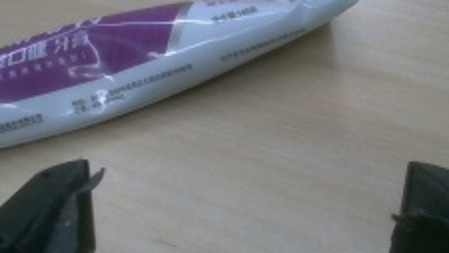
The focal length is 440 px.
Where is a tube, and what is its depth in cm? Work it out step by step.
Pixel: (72, 70)
Edge pixels: (84, 22), (112, 115)
Size in pixels = sqrt((112 - 84)^2 + (115 - 22)^2) = 97 px
Physical size: about 3.5 cm
Depth = focal length * physical size / size in pixels = 440 * 3.5 / 97 = 15.9 cm
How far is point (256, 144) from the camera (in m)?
0.159
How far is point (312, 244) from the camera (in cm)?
13.8
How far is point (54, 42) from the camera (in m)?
0.155
